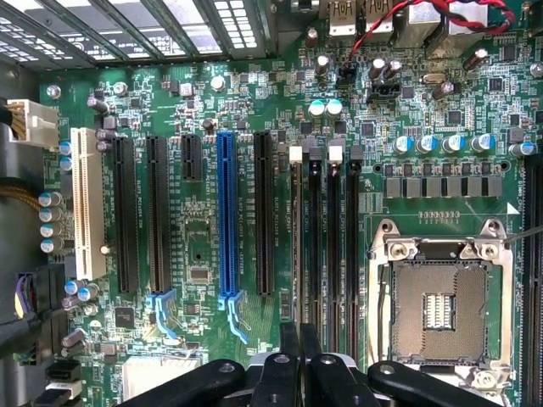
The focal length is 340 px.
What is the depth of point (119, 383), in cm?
20.6
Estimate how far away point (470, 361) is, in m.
0.183
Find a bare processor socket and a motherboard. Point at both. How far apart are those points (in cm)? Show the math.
Bare processor socket: pixel (438, 309), depth ≈ 18.4 cm
Motherboard: pixel (203, 246), depth ≈ 19.7 cm
Gap in the image plane ≈ 13.7 cm
Depth gap = 19.7 - 18.4 = 1.3 cm
Straight-line distance = √(gap in the image plane² + depth gap²) = √(13.7² + 1.3²) = 13.8 cm
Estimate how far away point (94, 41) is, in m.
0.166
